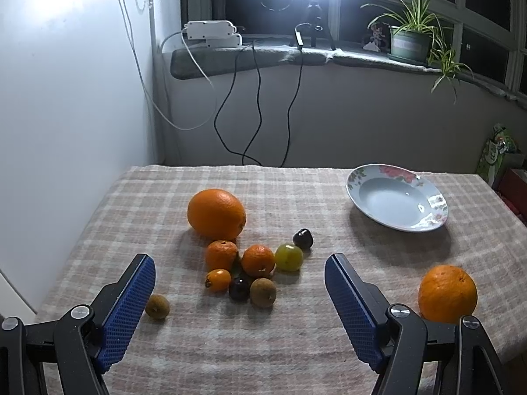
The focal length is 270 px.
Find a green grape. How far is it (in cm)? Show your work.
Pixel: (289, 256)
Edges: (289, 243), (289, 271)
Size in the image = 271 − 243 = 28 px
True size ≈ 3.2 cm
Depth = focal length × true size / size in the image = 270 × 3.2 / 28 = 30.9 cm
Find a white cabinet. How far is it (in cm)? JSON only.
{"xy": [25, 113], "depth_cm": 24.0}
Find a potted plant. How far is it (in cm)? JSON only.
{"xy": [411, 35], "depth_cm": 60.9}
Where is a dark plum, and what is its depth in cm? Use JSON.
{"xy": [303, 238], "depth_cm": 32.5}
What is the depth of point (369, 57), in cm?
64.7
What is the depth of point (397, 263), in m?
0.297
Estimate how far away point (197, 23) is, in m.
0.622
